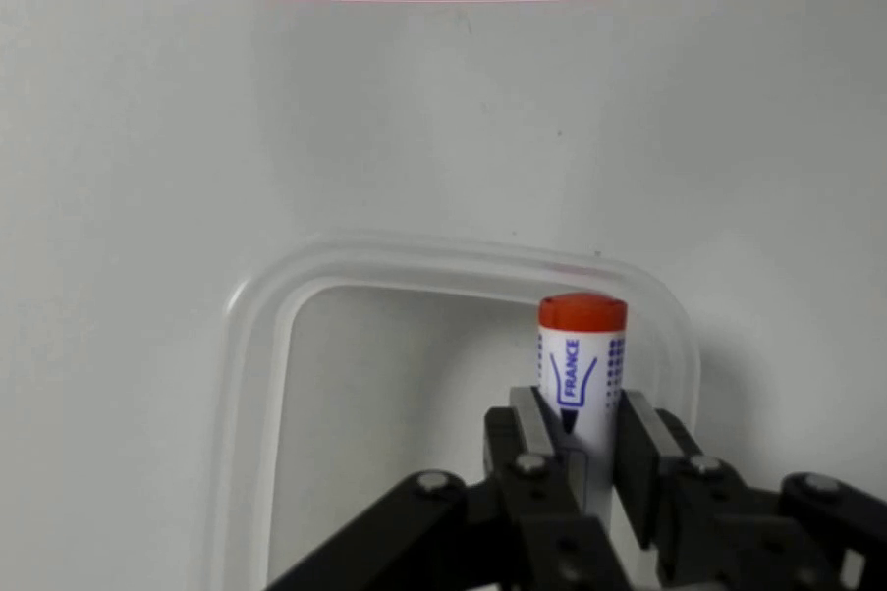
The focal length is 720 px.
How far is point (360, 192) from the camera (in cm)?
19.8
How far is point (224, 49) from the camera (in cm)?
18.3
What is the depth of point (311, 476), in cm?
20.7
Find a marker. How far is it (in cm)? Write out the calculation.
Pixel: (580, 315)
Opposite edges: (547, 405), (616, 411)
Size in pixels = √((616 − 547)² + (411 − 405)²) = 69 px
True size ≈ 1.5 cm
Distance from the camera = focal length × true size / size in pixels = 720 × 1.5 / 69 = 15.7 cm
